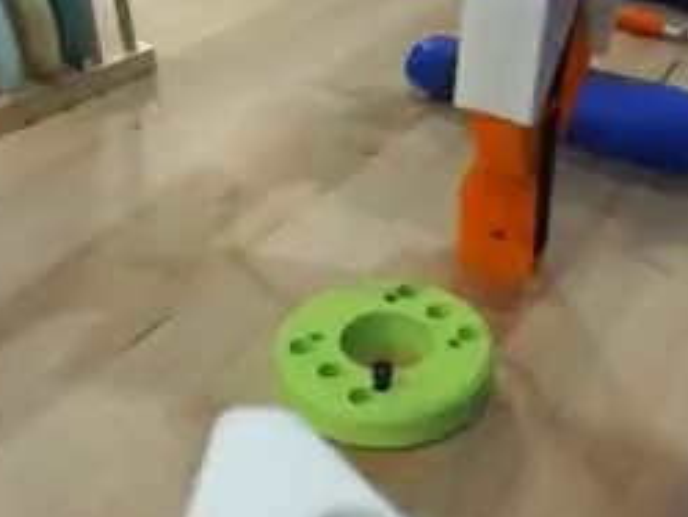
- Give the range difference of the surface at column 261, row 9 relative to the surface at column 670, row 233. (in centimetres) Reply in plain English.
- Around 25.6 cm deeper.
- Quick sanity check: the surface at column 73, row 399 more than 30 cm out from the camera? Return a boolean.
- true
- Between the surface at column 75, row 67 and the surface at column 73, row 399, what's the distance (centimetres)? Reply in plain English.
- Close to 28.2 cm.
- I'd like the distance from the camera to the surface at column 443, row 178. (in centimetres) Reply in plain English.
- Approximately 55.9 cm.
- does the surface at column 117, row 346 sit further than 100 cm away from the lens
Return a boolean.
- false
